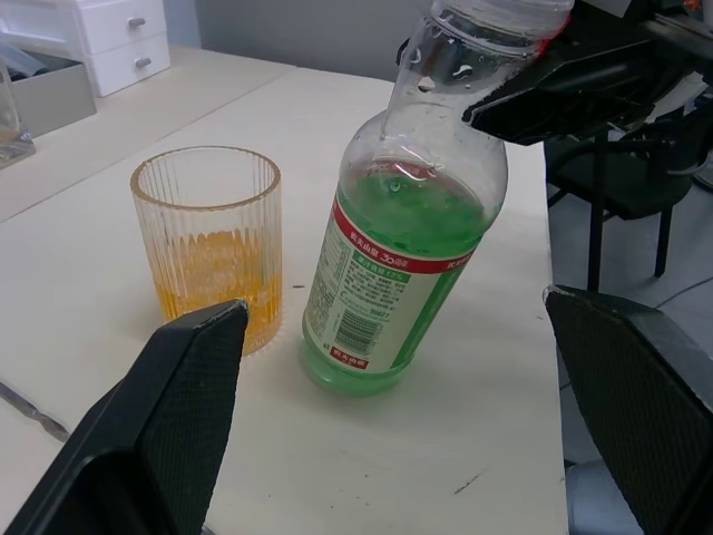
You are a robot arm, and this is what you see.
what is distance of the spot at pixel (232,312) to the camera
Answer: roughly 0.091 meters
Say the depth of the spot at pixel (340,337).
Answer: roughly 0.200 meters
Of the spot at pixel (459,134) and the spot at pixel (518,505), which lies nearer to the camera?
Answer: the spot at pixel (459,134)
Estimate the distance that separates the spot at pixel (340,337) and the spot at pixel (417,143).
Answer: roughly 0.093 meters
